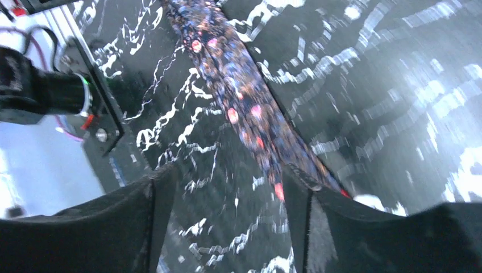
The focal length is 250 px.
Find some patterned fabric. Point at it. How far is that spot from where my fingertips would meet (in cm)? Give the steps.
Where the fingertips would meet: pixel (228, 168), depth ≈ 14.9 cm
Patterned fabric: pixel (225, 63), depth ≈ 24.6 cm
Ahead = object depth - fingertip depth = 24.6 - 14.9 = 9.7 cm
Right of the fingertips ≈ -0.8 cm
Down from the fingertips ≈ -9.2 cm
Distance = √(ahead² + right² + down²) = √(9.7² + (-0.8)² + (-9.2)²) = 13.4 cm
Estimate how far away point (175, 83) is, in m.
0.287
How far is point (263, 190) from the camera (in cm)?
23.7
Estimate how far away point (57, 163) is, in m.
0.482
